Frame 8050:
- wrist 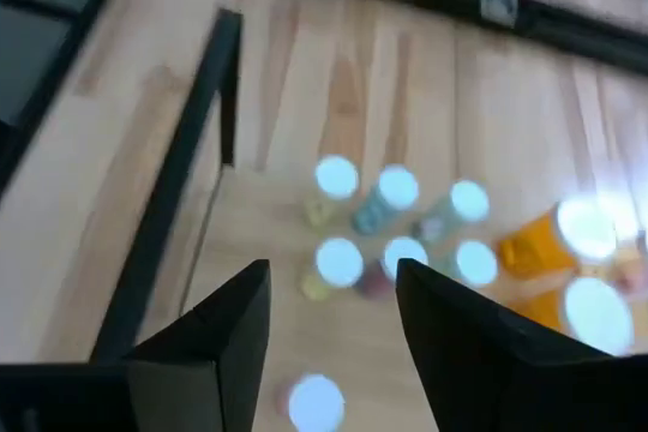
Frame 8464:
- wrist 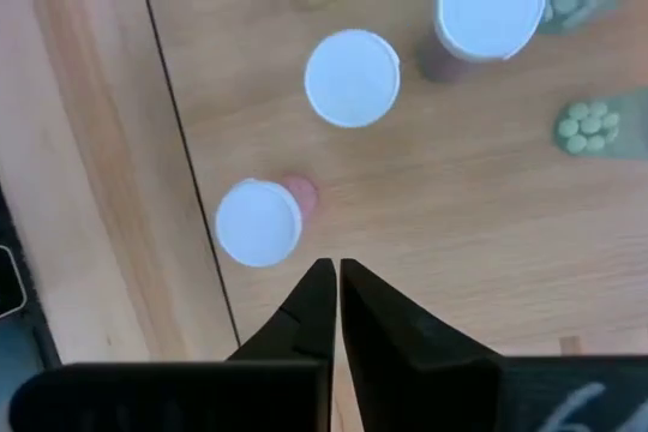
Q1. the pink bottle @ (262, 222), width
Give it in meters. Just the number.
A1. 0.026

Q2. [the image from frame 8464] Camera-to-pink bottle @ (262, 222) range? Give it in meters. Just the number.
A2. 0.121

